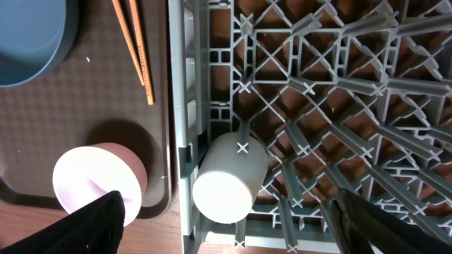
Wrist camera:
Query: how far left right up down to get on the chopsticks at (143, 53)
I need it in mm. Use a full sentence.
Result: Depth aside, aligning with the chopsticks at (143, 53) needs a move of 98 millimeters to the left and 37 millimeters up.
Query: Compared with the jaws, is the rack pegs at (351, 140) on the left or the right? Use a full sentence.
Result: Relative to my fingers, the rack pegs at (351, 140) are on my right.
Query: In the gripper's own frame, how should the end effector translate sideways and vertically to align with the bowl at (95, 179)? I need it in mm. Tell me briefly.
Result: Go 187 millimeters to the left and 137 millimeters down.
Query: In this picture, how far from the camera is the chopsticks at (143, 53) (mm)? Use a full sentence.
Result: By my estimate, the chopsticks at (143, 53) are 275 millimeters from the camera.
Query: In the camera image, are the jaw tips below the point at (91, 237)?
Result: No.
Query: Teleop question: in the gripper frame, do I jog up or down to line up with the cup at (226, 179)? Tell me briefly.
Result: It's down in the gripper's frame.
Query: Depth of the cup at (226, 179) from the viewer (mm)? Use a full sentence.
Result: The distance from the camera to the cup at (226, 179) is 209 millimeters.
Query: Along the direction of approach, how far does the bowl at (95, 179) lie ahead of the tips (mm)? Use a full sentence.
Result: Ignoring sideways offset, the bowl at (95, 179) is ahead of the fingertips along the tool axis by 195 millimeters.
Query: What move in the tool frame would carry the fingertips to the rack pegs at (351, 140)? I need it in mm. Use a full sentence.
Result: Shift 130 millimeters to the right, 40 millimeters down and 137 millimeters forward.
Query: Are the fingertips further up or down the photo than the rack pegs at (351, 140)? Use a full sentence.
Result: The fingertips are further down in the photo.
